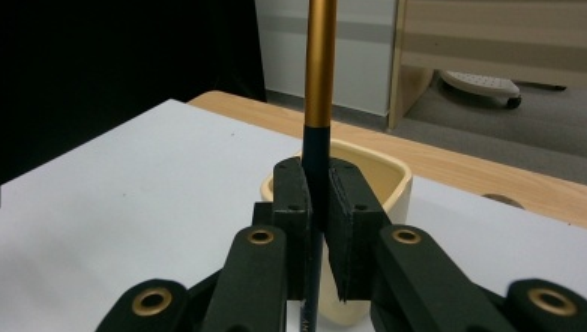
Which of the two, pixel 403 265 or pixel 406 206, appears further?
pixel 406 206

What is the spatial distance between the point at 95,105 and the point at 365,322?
44.51 inches

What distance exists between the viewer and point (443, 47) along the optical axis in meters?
1.267

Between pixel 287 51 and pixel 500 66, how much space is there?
92.6cm

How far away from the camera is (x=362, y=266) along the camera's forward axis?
7.9 centimetres

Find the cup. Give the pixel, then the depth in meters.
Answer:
[395,178], 0.225 meters

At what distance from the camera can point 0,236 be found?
35.4cm

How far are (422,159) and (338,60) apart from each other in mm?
1188

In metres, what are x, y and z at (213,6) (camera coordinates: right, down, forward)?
(-0.330, -0.660, 1.336)

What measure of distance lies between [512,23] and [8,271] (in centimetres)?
141.9

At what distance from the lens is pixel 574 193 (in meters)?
0.359

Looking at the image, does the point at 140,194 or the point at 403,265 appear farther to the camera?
the point at 140,194

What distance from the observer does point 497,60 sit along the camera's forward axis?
1194 mm

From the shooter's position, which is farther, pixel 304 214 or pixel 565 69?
pixel 565 69

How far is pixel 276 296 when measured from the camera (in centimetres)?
5.4

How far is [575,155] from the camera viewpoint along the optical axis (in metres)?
1.330

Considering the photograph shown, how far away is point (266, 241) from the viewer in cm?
6.8

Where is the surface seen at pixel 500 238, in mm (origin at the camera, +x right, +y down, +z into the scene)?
(186, 65, 296)
